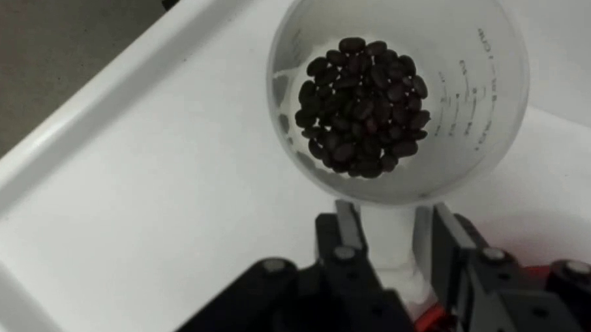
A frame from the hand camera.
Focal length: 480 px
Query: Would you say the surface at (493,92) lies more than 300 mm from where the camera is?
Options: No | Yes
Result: No
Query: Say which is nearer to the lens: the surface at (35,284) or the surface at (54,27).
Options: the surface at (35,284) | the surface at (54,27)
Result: the surface at (35,284)
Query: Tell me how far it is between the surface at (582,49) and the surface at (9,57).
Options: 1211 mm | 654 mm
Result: 1211 mm
